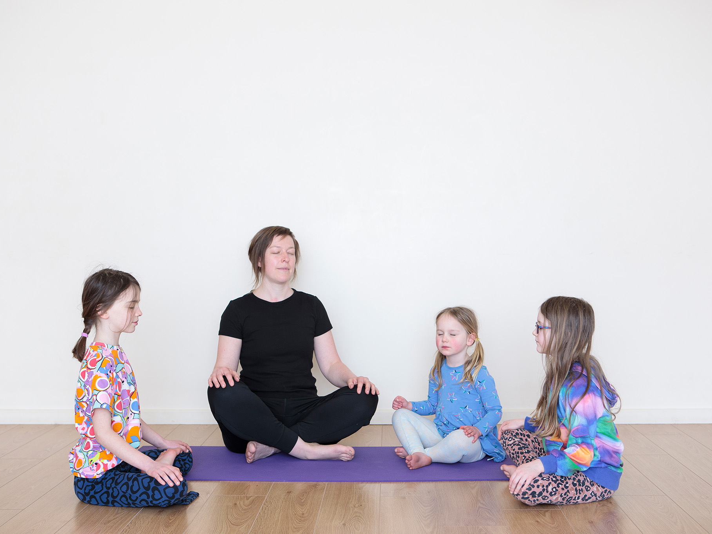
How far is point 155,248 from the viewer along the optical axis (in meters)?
2.85

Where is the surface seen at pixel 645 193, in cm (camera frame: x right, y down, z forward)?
(144, -37, 282)

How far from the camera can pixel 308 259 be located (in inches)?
112

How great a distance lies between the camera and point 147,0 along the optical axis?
2.82 meters

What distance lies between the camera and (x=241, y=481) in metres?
2.08

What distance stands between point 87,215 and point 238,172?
0.80 m

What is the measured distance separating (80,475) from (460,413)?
1405 millimetres

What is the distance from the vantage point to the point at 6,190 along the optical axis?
289 centimetres

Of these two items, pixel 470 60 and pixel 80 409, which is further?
pixel 470 60

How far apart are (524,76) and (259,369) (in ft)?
6.23

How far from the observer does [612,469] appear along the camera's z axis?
1900 mm

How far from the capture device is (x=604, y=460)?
1.88 meters

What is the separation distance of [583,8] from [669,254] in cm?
128

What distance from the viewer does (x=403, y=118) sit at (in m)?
2.81

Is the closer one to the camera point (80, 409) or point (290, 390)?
point (80, 409)

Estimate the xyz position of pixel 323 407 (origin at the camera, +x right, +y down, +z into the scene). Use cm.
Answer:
(-14, 58, 236)

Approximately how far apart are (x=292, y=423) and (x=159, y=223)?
1215 millimetres

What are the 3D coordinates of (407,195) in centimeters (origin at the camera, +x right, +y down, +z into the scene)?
(26, -36, 282)

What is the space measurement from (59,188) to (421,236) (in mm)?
1840

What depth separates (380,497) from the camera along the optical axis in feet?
6.33

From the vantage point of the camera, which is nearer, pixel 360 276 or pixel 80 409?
pixel 80 409
